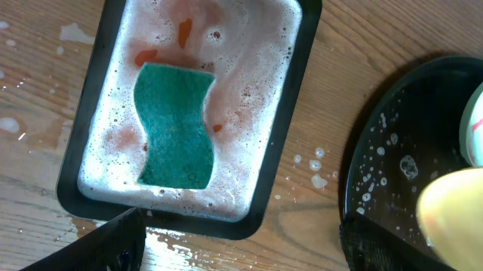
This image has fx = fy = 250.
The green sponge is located 14.8 cm from the end effector's fingertips.
